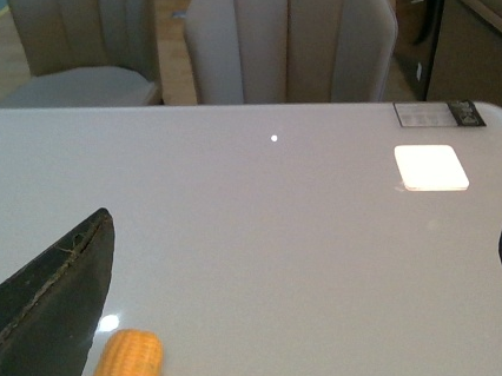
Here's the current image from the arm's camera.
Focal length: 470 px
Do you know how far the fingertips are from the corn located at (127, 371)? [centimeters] 35 cm.
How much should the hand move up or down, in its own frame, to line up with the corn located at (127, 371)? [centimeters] Down by 29 cm.
